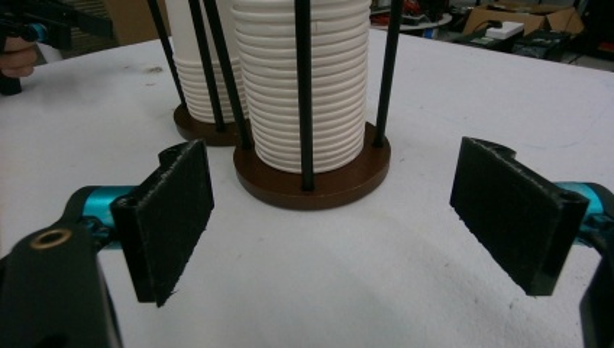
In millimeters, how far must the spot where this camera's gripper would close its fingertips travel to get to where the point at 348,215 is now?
73

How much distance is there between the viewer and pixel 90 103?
33.8cm

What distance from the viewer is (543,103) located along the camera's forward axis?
279mm

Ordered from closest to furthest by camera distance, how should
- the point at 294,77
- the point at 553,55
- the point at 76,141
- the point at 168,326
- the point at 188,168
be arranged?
the point at 188,168 → the point at 168,326 → the point at 294,77 → the point at 76,141 → the point at 553,55

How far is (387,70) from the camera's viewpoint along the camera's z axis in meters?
0.185

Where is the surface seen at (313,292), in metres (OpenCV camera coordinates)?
(0.004, 0.054, 0.145)

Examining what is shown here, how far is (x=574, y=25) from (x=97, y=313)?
99.32 inches

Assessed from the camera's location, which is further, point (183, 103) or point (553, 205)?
point (183, 103)

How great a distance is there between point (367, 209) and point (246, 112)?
12.1cm

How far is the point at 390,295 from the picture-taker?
0.141m

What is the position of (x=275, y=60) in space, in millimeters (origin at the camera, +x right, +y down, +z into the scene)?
(-15, -57, 158)

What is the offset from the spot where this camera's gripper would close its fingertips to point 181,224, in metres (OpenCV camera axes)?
(-0.043, 0.005, -0.026)

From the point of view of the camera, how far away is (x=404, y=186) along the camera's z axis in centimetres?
20.0

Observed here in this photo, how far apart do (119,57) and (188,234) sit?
49.7cm

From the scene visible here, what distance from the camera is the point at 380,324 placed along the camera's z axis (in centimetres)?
13.1

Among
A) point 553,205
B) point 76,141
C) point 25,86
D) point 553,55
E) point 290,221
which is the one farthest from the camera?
point 553,55

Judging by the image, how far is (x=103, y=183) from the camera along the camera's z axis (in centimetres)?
21.9

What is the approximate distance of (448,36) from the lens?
254.0cm

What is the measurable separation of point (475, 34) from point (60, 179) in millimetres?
1701

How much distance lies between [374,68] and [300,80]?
23.4 centimetres

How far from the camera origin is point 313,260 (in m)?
0.159

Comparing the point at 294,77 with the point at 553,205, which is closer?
the point at 553,205

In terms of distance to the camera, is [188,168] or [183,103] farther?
[183,103]

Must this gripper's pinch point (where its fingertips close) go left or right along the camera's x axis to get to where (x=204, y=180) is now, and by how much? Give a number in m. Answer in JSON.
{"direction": "left", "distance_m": 0.042}

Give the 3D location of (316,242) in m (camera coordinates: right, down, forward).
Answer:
(0.006, 0.036, 0.167)

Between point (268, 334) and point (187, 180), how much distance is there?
78 millimetres

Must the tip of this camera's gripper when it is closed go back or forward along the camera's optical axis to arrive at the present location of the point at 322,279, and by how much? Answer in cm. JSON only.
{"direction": "forward", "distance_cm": 3.7}
